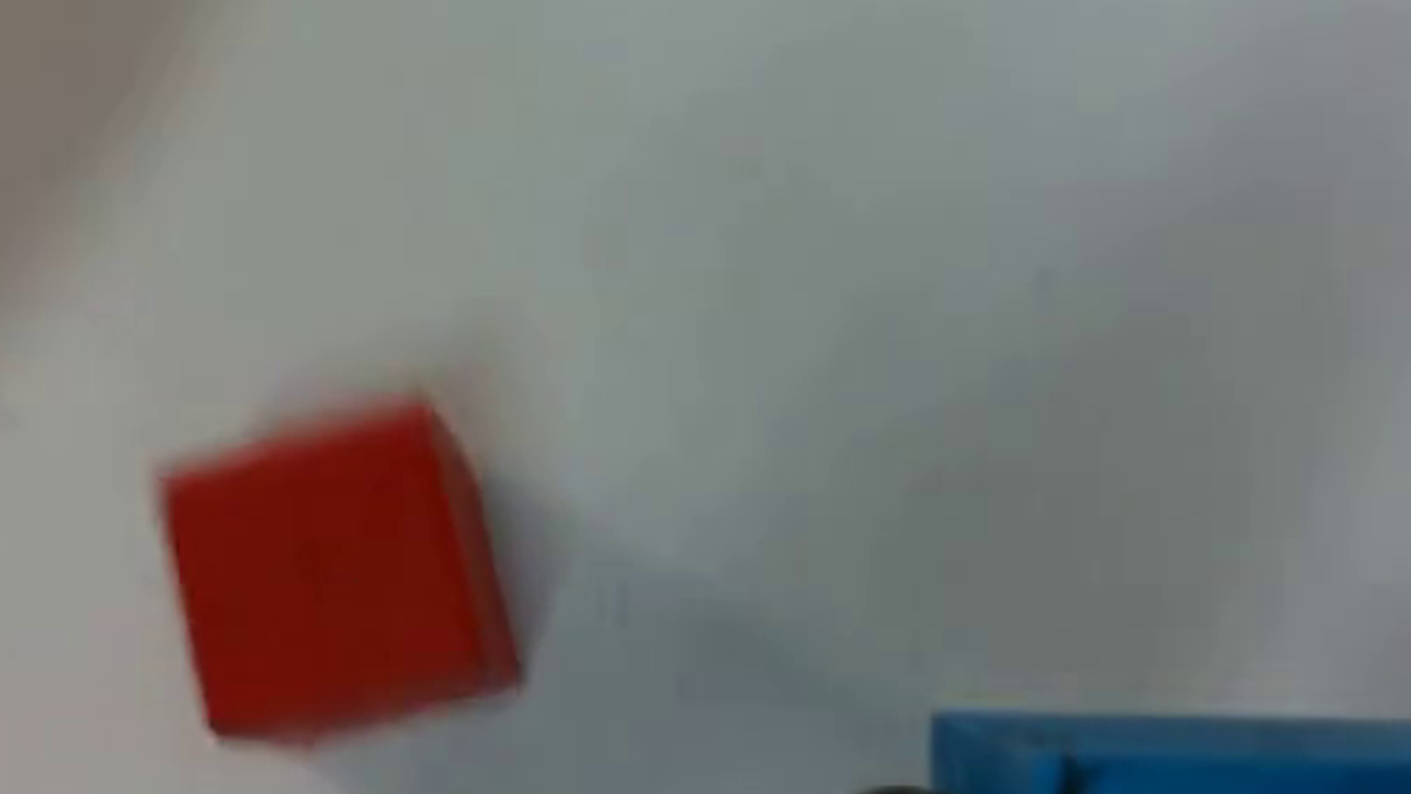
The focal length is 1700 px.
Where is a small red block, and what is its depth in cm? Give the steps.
Position in the image: (332, 556)
Edges: (187, 613), (486, 537)
Apparent span = sqrt((486 - 187)**2 + (613 - 537)**2) = 309 px
Physical span ~ 3.2 cm
Distance = focal length * physical span / apparent span = 1700 * 3.2 / 309 = 17.6 cm
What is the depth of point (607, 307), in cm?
19.8
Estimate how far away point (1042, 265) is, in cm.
19.7
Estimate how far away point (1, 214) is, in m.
0.201
